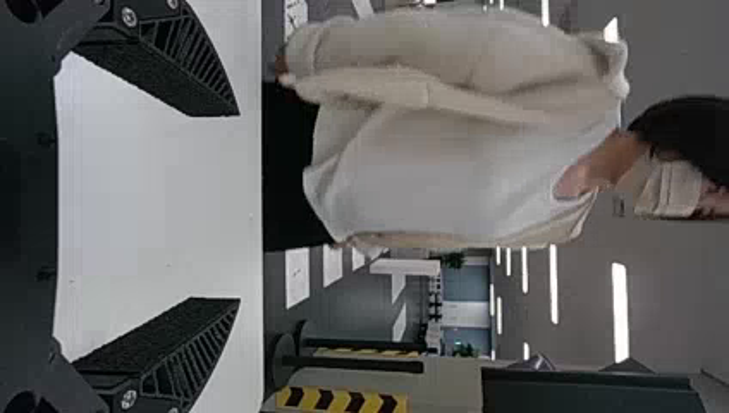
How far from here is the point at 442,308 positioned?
46.641 ft

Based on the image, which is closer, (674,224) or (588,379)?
(588,379)

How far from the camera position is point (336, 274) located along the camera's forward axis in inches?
138.42

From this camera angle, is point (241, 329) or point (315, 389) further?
point (315, 389)

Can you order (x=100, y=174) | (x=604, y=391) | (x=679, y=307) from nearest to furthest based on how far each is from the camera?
(x=100, y=174)
(x=604, y=391)
(x=679, y=307)

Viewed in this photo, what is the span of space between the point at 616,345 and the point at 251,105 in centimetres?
429.9

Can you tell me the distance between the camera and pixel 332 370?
2.547 metres

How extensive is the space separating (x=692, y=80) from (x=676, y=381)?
221.8 centimetres

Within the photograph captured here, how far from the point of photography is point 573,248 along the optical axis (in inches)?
199.34

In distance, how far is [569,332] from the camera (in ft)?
17.133

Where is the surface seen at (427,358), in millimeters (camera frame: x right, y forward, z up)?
(427, 2795, -1155)

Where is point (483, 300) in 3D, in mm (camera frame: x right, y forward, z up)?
(4265, 14000, -3584)

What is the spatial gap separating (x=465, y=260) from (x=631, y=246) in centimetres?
1111.6

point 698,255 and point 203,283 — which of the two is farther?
point 698,255

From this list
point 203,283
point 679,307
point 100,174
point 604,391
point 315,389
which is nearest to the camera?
point 100,174

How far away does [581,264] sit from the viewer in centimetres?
471.3

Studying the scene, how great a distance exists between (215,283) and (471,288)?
14.582 meters

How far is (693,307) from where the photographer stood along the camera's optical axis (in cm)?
253.9

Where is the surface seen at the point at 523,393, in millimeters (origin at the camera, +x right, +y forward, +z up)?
(572, 1385, -704)

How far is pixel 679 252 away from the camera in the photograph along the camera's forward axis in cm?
267.8

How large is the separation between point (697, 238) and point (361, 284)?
3.117 metres

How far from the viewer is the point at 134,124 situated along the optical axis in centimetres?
38.2

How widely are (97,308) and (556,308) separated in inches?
258.84
